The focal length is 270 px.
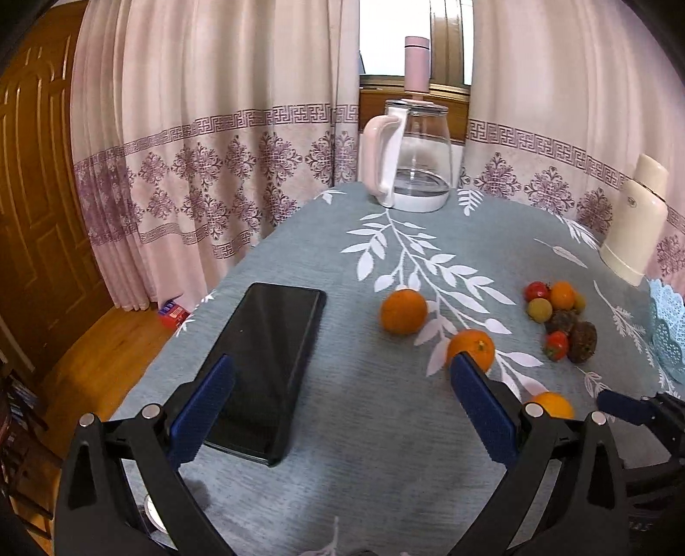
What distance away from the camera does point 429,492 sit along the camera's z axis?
4.40 inches

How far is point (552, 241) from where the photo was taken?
1.177ft

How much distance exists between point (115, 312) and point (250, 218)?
1.248m

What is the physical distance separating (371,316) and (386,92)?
57.7 centimetres

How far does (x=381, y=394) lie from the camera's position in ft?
0.563

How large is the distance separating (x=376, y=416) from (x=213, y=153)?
0.743 meters

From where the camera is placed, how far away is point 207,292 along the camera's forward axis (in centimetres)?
100.8

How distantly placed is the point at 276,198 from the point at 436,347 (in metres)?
0.627

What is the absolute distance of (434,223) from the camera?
15.38 inches

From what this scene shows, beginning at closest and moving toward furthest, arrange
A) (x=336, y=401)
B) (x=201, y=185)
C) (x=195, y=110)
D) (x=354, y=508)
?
(x=354, y=508)
(x=336, y=401)
(x=195, y=110)
(x=201, y=185)

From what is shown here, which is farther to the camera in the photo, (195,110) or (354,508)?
(195,110)

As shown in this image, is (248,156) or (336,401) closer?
(336,401)

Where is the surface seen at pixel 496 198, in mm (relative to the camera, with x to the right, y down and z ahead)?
(340, -176, 496)

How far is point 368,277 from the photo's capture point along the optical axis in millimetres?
276

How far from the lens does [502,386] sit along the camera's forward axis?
0.077 m

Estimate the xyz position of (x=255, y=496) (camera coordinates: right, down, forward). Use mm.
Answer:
(-50, 126, 108)

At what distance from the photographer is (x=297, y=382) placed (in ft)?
0.567

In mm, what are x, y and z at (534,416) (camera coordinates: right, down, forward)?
(59, 42, 58)

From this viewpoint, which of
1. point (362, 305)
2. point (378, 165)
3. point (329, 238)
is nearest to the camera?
point (362, 305)

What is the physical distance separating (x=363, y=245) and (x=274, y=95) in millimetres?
506

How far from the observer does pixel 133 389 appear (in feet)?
0.507

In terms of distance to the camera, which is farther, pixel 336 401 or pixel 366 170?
pixel 366 170

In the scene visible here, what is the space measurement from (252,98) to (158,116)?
0.460m
